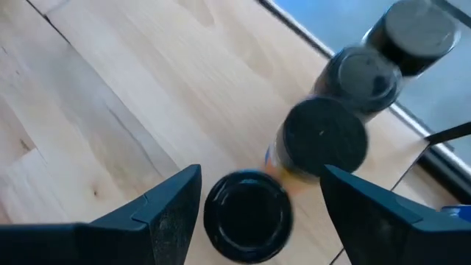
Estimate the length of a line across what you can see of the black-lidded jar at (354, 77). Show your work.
Real size ≈ 4.3 cm
Edge pixels: (328, 62), (394, 100)
Size in the image = √((394 − 328)² + (100 − 62)²) = 76 px
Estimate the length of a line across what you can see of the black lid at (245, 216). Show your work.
Real size ≈ 4.2 cm
Edge pixels: (204, 216), (292, 216)
Size in the image = 292 − 204 = 88 px
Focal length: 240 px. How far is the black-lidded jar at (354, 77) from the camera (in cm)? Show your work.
Distance = focal length × real size / size in the image = 240 × 4.3 / 76 = 13.6 cm
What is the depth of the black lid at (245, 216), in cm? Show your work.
Distance = focal length × real size / size in the image = 240 × 4.2 / 88 = 11.5 cm
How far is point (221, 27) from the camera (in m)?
0.276
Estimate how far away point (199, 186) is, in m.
0.103
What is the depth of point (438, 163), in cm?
25.6
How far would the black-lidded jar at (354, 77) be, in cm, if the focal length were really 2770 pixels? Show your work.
Distance = focal length × real size / size in the image = 2770 × 4.3 / 76 = 156.7 cm
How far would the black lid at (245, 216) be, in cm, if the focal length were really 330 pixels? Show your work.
Distance = focal length × real size / size in the image = 330 × 4.2 / 88 = 15.8 cm
